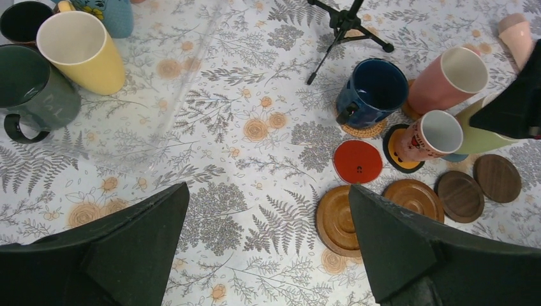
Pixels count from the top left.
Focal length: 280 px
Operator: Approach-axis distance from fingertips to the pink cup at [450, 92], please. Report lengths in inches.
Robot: 10.2 inches
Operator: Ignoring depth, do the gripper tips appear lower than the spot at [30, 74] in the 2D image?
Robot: yes
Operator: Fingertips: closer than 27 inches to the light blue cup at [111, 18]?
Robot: yes
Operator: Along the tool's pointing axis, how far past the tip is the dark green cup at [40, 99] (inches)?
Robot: 7.5 inches
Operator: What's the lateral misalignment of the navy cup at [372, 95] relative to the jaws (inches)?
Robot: 7.2 inches to the right
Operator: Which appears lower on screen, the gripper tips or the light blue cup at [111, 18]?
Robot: the gripper tips
